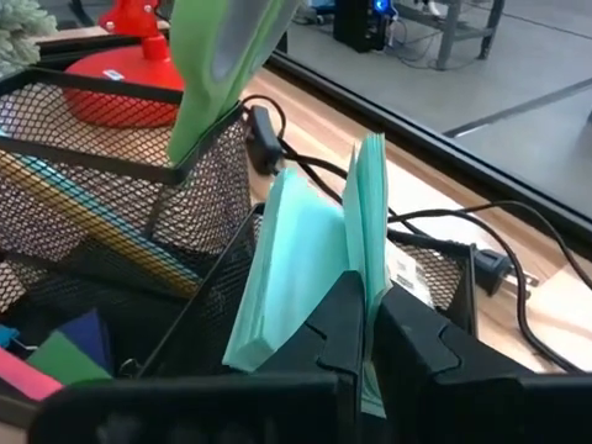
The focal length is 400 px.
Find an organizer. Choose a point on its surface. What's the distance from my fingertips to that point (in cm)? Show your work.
Where the fingertips would meet: pixel (373, 287), depth ≈ 10.9 cm
Organizer: pixel (179, 205), depth ≈ 15.6 cm
Ahead = object depth - fingertip depth = 15.6 - 10.9 = 4.7 cm
Right of the fingertips ≈ -7.1 cm
Down from the fingertips ≈ -2.4 cm
Straight-line distance = √(ahead² + right² + down²) = √(4.7² + (-7.1)² + (-2.4)²) = 8.8 cm
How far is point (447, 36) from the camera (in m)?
2.930
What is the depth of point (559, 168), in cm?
202.3
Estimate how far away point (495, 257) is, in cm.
22.9
